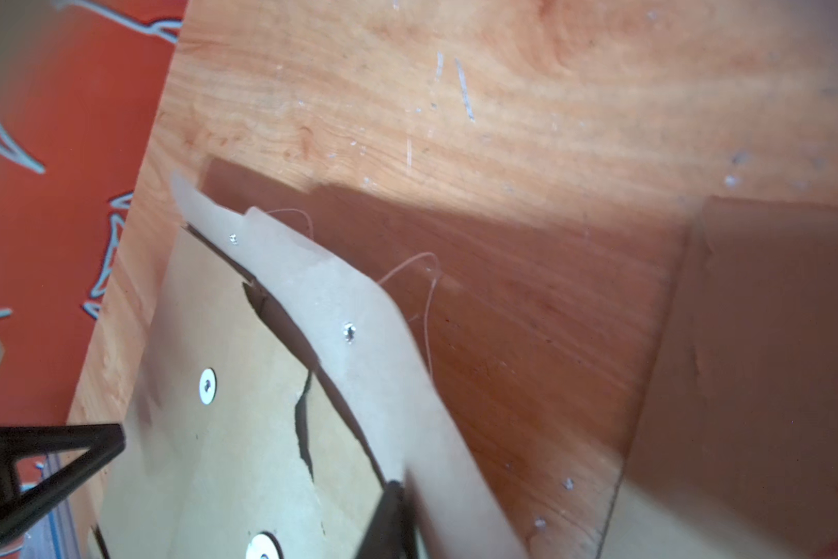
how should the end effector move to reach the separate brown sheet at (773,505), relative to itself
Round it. Right by 10 cm, down by 0 cm, forward by 0 cm.
